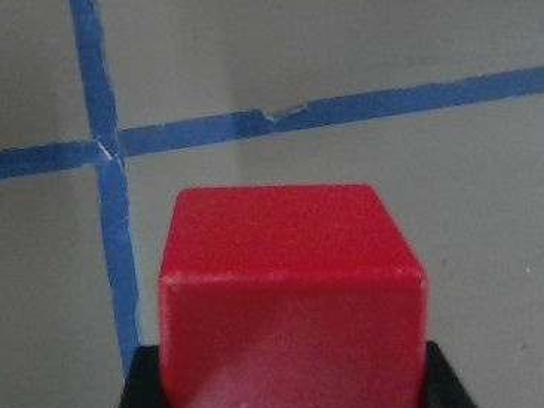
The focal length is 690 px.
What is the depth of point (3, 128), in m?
0.202
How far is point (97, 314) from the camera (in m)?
0.220
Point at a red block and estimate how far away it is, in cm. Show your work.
Position in the image: (293, 283)
Edge pixels: (161, 337), (422, 337)
Size in pixels = 422 - 161 = 261 px
Real size ≈ 5.2 cm
Distance from the camera = focal length * real size / size in pixels = 690 * 5.2 / 261 = 13.7 cm
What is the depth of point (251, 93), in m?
0.210
